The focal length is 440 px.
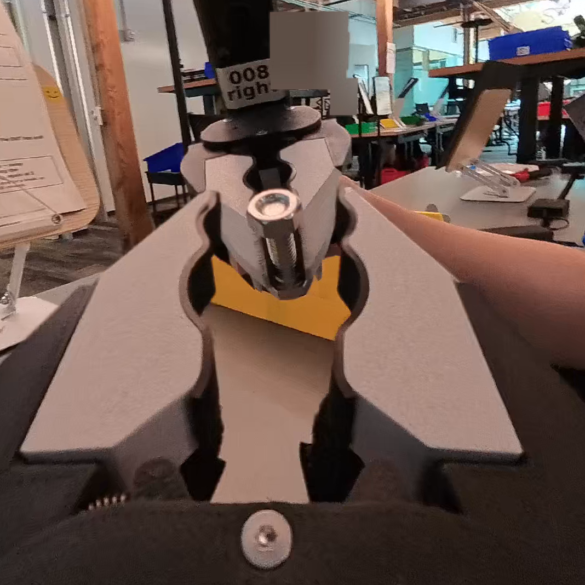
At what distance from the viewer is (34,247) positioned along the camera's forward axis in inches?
157.00

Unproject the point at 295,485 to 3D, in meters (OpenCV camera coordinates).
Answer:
(0.002, 0.123, 0.316)

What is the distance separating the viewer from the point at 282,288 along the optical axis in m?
0.16

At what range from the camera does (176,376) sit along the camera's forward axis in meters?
0.08

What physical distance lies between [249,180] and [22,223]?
1.327 feet

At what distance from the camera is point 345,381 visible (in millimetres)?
76

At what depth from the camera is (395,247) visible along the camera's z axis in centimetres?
10.4

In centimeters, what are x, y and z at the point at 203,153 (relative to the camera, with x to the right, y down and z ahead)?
(-4.9, -8.0, 23.6)

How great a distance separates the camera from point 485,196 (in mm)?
1266

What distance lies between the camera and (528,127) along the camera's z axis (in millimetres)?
1766

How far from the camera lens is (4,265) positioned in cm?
349.5

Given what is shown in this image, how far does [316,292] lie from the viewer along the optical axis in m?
0.47

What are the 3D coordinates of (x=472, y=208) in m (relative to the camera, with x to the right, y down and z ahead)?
(0.484, -0.239, 1.172)

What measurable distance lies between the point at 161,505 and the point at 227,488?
0.915 ft
